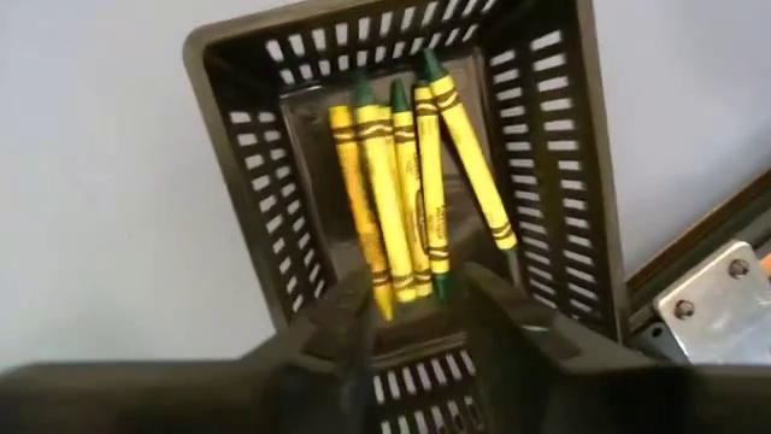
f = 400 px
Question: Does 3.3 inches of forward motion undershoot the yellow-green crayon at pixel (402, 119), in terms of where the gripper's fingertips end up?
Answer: no

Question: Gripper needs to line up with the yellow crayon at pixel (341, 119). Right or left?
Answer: left

